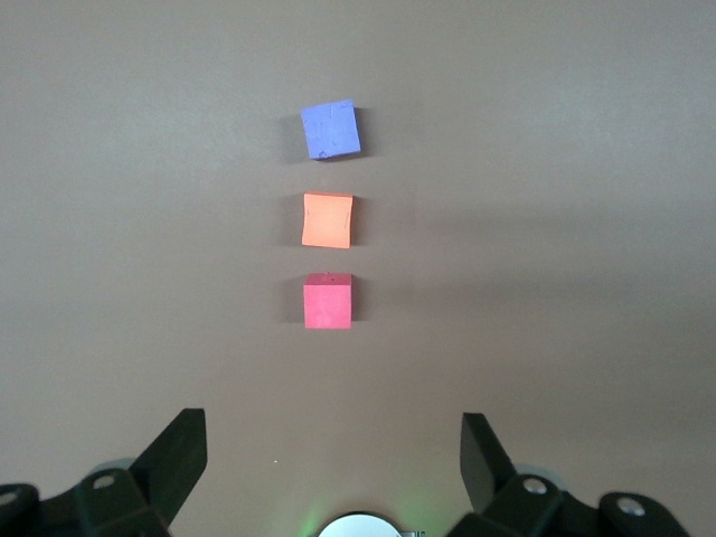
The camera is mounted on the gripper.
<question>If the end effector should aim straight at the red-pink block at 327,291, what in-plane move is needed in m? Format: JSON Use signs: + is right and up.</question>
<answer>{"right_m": -0.034, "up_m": 0.005}</answer>
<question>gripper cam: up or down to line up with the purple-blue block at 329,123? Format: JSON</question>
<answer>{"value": "up"}</answer>
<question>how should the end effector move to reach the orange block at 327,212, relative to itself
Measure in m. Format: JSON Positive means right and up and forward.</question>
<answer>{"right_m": -0.032, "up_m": 0.105, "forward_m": 0.378}</answer>
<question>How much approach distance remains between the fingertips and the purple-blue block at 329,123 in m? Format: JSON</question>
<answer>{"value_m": 0.361}</answer>
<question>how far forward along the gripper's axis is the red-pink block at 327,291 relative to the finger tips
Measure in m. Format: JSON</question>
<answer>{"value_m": 0.392}</answer>
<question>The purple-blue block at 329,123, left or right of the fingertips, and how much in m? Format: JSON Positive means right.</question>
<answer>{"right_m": -0.028}</answer>
